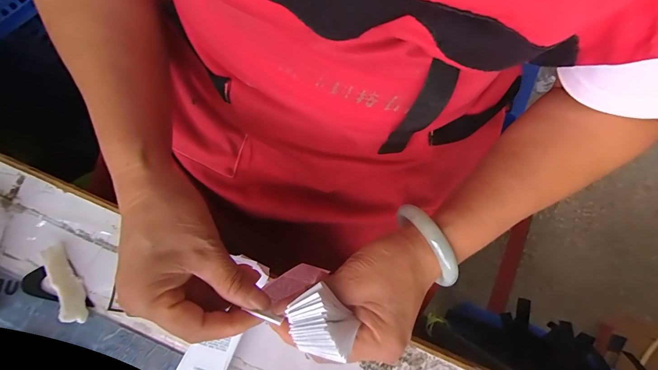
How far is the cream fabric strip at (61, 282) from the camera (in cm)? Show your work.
Edges: (57, 242), (81, 323)
Real span ~ 7.8 cm
Apparent span = sqrt((81 - 57)**2 + (323 - 242)**2) = 84 px
Focal length ~ 330 px
Depth = focal length * real span / apparent span = 330 * 7.8 / 84 = 30.6 cm
